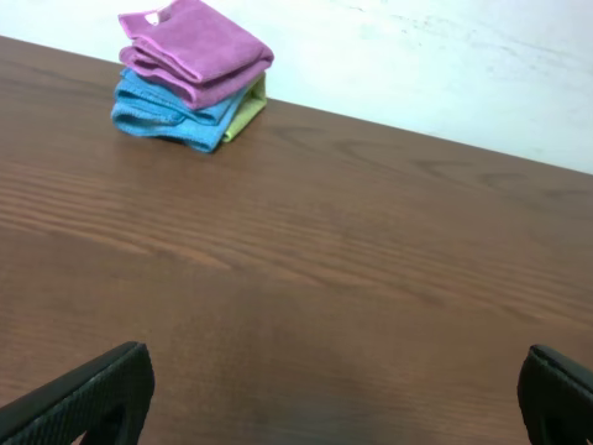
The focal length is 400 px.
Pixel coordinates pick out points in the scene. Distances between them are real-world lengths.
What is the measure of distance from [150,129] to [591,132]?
648 millimetres

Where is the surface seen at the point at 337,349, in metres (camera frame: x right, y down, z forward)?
(0.030, 0.090, 0.284)

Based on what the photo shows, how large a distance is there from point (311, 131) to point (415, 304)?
29.9 cm

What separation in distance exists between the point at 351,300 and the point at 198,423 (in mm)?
144

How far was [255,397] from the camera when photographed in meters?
0.248

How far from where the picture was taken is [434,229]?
0.419 meters

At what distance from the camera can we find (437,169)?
527 mm

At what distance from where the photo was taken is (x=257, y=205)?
39.6 cm

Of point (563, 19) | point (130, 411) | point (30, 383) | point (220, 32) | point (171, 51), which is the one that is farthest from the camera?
point (563, 19)

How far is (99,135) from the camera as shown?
44.3 centimetres

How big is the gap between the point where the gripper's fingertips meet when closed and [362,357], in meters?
0.200

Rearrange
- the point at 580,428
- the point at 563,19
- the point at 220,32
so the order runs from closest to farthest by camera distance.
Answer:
the point at 580,428
the point at 220,32
the point at 563,19

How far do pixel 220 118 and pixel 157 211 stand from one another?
146mm

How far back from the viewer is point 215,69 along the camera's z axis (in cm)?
42.2

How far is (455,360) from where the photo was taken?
0.292 meters

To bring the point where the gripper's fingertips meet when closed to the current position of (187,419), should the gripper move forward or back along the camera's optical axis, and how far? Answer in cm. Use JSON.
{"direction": "forward", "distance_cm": 13.7}

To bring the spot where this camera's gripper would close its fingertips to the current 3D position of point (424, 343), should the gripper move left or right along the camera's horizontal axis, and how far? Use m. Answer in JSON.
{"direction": "right", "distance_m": 0.090}

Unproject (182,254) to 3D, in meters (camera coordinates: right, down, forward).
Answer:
(-0.091, 0.025, 0.330)

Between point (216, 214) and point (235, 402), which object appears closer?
point (235, 402)

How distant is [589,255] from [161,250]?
0.459m

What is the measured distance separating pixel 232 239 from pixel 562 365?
0.299 m

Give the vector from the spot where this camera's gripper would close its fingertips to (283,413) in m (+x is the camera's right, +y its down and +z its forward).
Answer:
(-0.015, 0.081, 0.147)

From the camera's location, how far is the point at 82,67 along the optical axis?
56.3 centimetres

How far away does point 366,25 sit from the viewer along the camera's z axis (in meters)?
0.552

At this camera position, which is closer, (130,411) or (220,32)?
(130,411)

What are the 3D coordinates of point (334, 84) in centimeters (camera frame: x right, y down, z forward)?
(5.7, -20.6, 59.9)

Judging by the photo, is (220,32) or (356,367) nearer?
(356,367)
